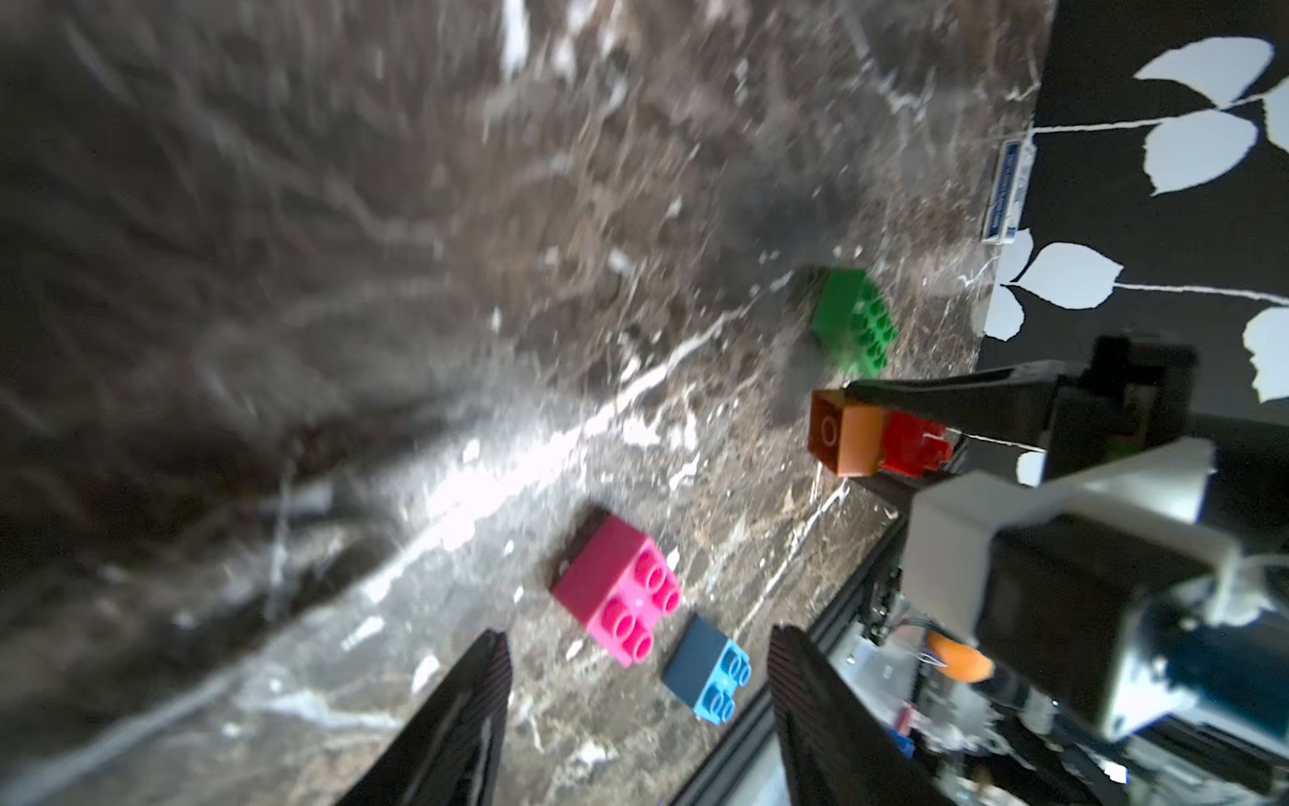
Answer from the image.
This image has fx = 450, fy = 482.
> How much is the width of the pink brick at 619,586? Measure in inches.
1.4 in
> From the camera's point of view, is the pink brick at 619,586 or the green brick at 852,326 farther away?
the green brick
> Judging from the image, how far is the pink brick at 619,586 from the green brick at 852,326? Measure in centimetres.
16.8 cm
